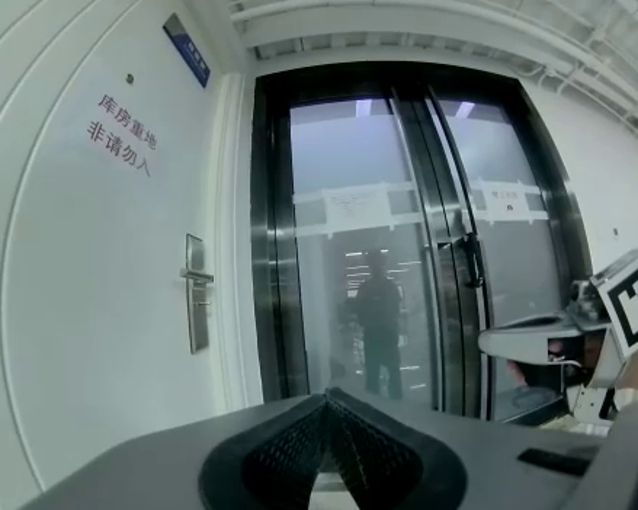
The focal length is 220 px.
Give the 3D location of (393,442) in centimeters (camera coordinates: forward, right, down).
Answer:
(5.4, 2.5, 6.1)

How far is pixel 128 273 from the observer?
359mm

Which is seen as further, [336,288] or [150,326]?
[336,288]

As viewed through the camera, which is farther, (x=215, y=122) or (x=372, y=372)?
(x=372, y=372)

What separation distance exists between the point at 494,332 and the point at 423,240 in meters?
0.94

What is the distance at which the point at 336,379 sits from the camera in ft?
3.07

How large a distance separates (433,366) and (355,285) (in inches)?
22.45

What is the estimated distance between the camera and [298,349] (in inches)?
38.16

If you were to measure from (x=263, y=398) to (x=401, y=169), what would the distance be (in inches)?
52.06

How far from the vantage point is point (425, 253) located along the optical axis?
3.339ft

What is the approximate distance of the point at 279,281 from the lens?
3.417 feet

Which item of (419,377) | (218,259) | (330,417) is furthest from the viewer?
(419,377)

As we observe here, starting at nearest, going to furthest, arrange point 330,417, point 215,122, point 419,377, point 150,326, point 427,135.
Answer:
point 330,417 → point 150,326 → point 215,122 → point 419,377 → point 427,135

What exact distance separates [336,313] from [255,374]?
45.6cm

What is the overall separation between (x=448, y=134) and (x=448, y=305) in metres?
0.91

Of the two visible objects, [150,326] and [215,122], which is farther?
[215,122]

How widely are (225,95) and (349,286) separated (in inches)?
39.97

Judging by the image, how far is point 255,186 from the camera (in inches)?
40.75

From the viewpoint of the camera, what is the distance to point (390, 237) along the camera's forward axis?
104.8cm

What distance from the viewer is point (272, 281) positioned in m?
1.02

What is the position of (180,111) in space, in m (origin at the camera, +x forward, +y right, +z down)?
(0.549, -0.409, -0.445)

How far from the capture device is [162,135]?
477 mm

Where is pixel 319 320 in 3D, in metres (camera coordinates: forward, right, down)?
(1.000, 0.000, 0.309)
